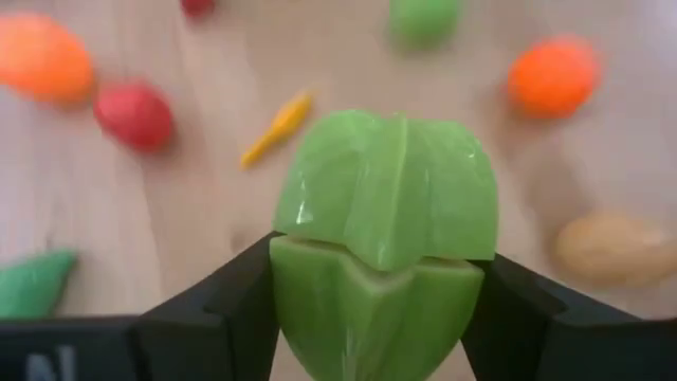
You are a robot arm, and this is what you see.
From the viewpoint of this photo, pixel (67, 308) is 211 mm away.
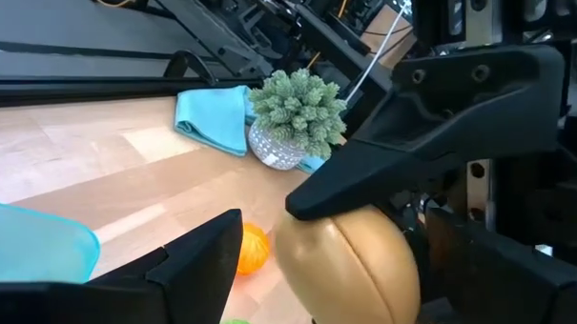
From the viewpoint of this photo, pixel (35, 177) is 251 mm away.
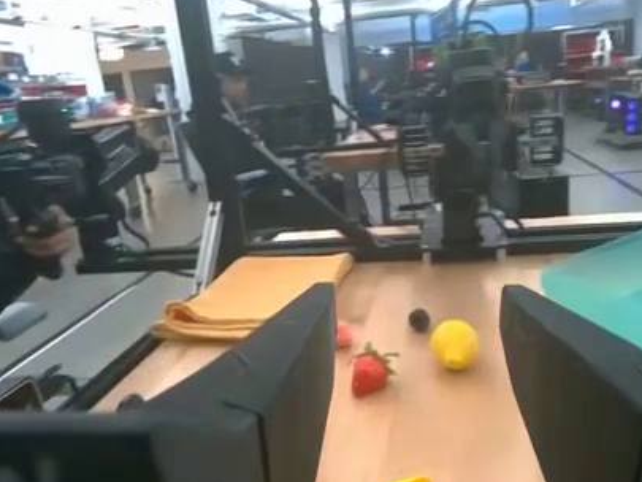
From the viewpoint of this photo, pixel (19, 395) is 441 mm away.
